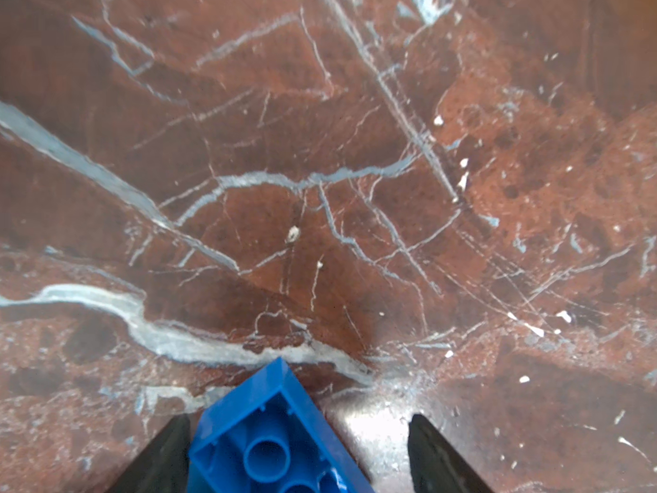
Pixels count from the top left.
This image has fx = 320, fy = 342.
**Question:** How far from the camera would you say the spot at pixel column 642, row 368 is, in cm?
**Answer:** 13.1 cm.

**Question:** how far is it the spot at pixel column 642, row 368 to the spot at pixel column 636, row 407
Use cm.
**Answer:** 1.4 cm.

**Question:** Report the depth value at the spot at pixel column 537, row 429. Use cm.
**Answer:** 12.7 cm.

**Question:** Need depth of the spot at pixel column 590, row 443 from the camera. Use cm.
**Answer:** 13.1 cm.

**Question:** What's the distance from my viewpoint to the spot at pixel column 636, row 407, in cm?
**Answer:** 13.3 cm.

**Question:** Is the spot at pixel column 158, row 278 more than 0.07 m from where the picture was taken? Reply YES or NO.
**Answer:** YES.

